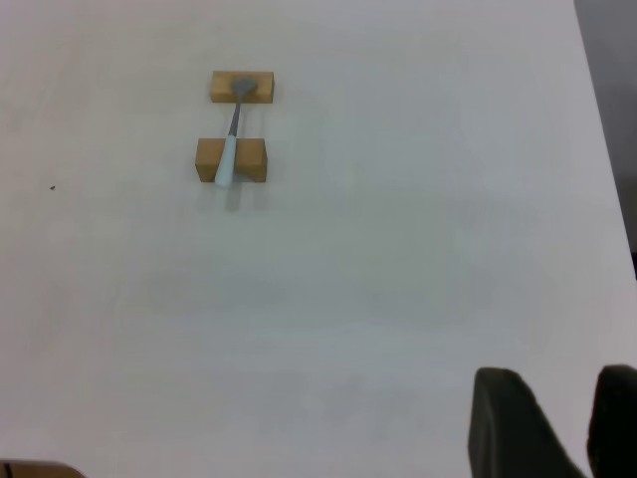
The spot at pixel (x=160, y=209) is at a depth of 553 mm.
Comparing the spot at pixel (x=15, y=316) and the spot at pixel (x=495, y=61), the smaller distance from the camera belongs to the spot at pixel (x=15, y=316).
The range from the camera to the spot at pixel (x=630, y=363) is 478 mm.
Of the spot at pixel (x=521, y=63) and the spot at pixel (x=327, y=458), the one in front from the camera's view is the spot at pixel (x=327, y=458).
